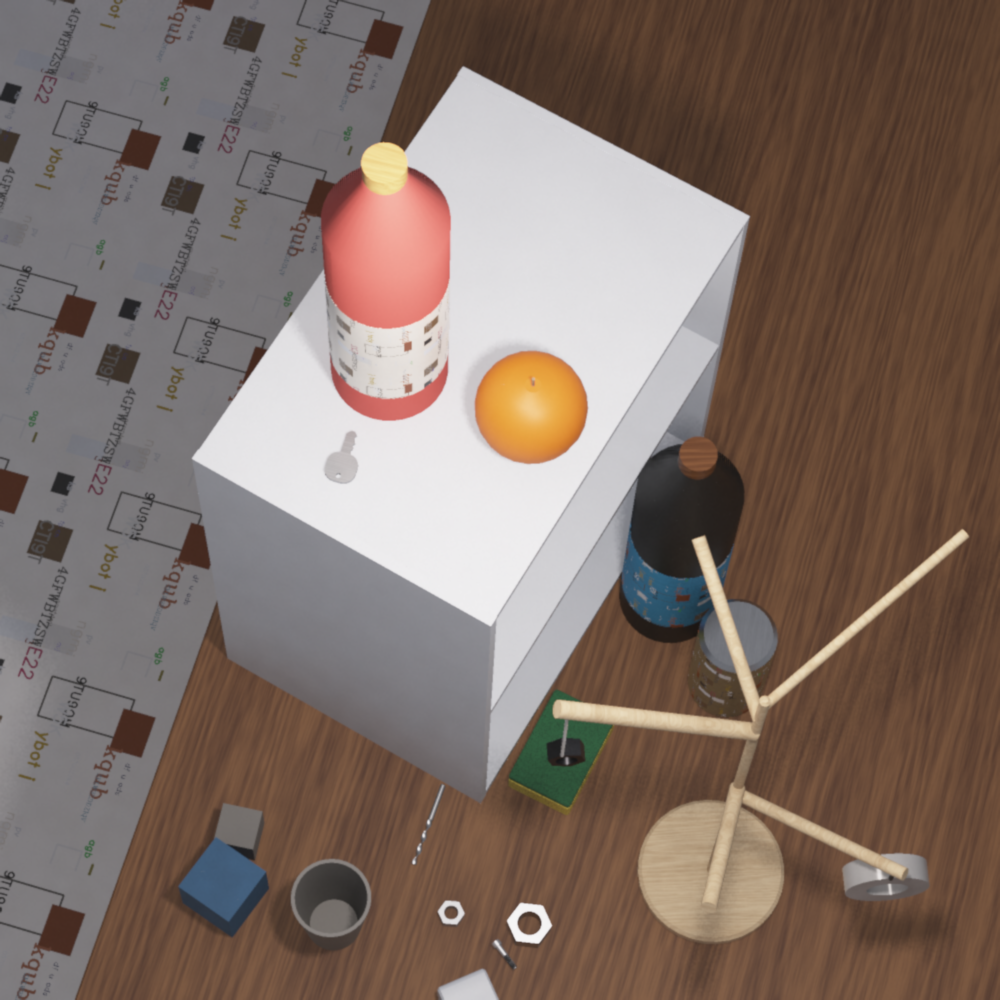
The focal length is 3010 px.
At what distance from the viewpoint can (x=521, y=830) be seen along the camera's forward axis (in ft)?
8.39

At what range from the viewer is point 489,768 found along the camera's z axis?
8.430ft

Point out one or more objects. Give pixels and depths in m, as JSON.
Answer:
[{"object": "sponge", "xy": [548, 778], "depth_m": 2.547}]

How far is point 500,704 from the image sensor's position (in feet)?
8.50

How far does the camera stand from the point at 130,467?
11.437 feet

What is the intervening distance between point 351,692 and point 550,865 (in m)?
0.23

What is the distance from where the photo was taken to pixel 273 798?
2564 mm

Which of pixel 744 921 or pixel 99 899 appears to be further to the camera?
pixel 99 899

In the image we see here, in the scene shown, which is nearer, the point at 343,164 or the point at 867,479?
the point at 867,479

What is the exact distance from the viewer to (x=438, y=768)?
100.24 inches

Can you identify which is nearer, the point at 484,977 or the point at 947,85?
the point at 484,977

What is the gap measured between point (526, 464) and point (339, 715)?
0.44m

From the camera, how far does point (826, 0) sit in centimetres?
288.5

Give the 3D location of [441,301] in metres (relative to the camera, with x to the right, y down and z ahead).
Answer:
(-0.041, -0.138, 2.096)

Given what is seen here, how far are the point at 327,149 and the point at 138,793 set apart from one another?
2.753ft

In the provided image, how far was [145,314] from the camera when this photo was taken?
356.3 centimetres

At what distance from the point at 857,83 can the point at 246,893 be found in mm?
977

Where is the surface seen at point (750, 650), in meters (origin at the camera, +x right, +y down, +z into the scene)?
(0.208, 0.125, 2.496)
